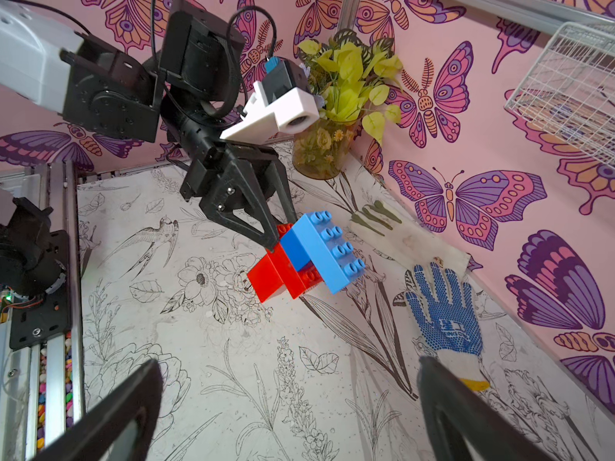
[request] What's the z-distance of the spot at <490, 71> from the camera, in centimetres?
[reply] 49.2 centimetres
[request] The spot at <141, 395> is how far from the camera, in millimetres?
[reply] 80 millimetres
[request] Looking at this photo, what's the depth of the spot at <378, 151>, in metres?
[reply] 0.758 metres
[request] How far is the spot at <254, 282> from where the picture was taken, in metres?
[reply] 0.257 metres
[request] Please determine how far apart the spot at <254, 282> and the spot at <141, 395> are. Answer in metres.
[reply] 0.177 metres
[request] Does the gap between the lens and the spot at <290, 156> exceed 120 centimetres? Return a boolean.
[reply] False
